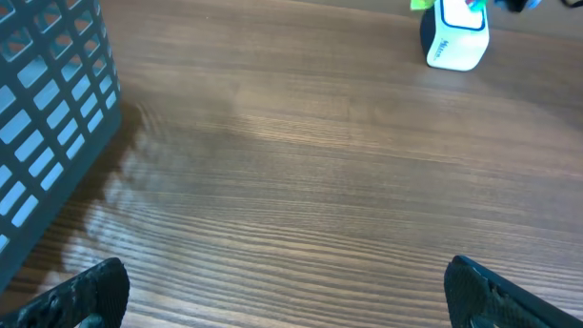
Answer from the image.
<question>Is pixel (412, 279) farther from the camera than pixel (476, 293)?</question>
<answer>Yes</answer>
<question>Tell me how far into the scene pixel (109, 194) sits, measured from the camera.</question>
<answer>Approximately 32.5cm.</answer>
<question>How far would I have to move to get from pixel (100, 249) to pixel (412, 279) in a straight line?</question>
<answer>That's roughly 30.4cm.</answer>
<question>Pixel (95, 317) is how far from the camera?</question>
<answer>Somewhere near 8.0cm.</answer>
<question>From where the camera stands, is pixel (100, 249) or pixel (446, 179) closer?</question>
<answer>Pixel (100, 249) is closest.</answer>
